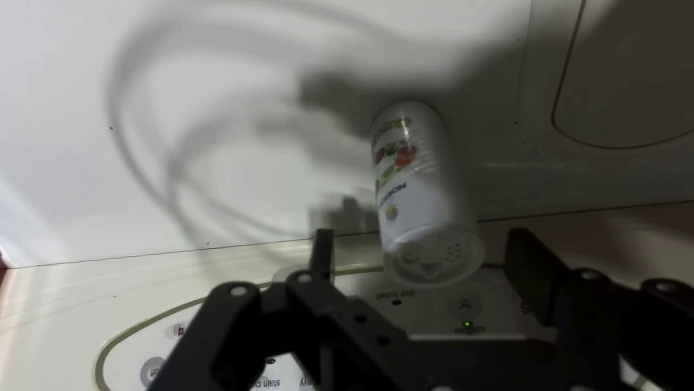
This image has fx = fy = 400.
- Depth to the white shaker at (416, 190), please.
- Around 0.162 metres.
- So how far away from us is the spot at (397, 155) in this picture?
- That's 0.180 metres.
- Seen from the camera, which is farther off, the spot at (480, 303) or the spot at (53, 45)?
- The spot at (480, 303), by depth.
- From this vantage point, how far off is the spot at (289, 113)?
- 0.210 metres from the camera.
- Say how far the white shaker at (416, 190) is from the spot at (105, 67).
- approx 0.159 metres
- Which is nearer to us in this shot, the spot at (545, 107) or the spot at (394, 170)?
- That would be the spot at (394, 170).
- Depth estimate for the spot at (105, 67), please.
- Roughly 0.191 metres from the viewpoint.
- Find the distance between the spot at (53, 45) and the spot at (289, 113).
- roughly 0.111 metres
